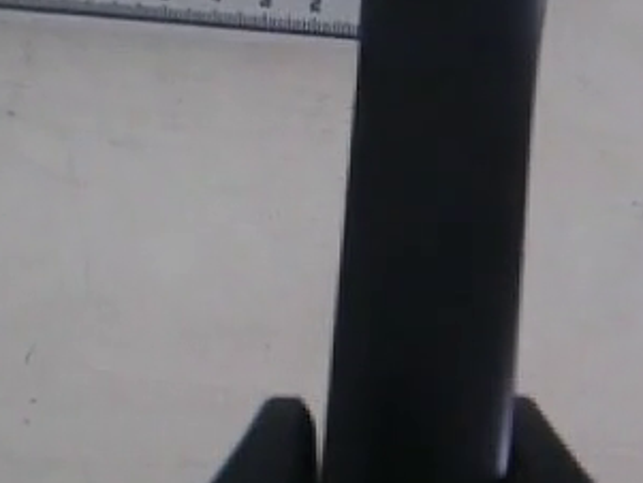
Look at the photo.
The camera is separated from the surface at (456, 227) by 86mm.
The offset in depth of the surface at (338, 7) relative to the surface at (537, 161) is -42mm.
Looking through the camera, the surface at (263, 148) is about 258mm away.
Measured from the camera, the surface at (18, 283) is 270mm away.
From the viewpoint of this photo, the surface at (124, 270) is 267mm away.
